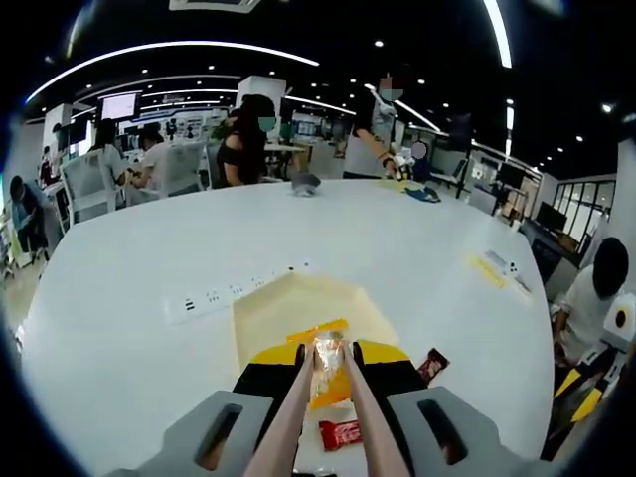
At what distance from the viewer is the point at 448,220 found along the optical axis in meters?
0.870

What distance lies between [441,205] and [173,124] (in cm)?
598.0

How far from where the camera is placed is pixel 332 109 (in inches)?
187.76

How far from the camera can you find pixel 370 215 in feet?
2.359

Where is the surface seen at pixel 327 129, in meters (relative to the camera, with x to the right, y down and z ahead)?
(0.087, -2.972, 4.891)

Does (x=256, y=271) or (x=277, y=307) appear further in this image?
(x=256, y=271)

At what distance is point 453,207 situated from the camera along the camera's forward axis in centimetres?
115.7

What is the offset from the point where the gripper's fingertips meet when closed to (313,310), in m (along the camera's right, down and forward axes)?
(-0.013, 0.047, 0.175)

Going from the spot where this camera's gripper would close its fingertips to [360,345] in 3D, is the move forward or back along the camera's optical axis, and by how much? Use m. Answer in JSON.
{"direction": "back", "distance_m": 0.028}

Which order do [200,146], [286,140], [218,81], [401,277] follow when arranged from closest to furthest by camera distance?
[401,277], [200,146], [286,140], [218,81]

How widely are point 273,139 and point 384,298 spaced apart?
3.813 m

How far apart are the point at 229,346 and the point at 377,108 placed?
1484 mm

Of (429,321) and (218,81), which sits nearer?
(429,321)

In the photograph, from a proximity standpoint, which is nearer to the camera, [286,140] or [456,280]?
[456,280]

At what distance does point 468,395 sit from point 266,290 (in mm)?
337

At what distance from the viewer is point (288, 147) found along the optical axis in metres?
2.918

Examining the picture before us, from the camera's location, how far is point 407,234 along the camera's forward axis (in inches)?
24.71

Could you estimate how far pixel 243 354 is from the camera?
0.200 metres

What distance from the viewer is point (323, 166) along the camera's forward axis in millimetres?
4512

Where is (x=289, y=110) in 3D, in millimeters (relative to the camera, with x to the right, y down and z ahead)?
(-639, -2483, 3317)

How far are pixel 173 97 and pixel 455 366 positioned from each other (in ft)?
20.858

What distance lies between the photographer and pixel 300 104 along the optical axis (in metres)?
4.582

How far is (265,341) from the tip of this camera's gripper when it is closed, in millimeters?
151

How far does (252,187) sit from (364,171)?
2.838 ft

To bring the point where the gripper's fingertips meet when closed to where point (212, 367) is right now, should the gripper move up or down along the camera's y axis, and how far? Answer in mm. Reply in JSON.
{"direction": "down", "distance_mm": 96}

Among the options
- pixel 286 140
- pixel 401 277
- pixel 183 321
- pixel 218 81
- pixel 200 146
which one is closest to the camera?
pixel 183 321

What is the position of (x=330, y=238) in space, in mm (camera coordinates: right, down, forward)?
(16, -13, 522)
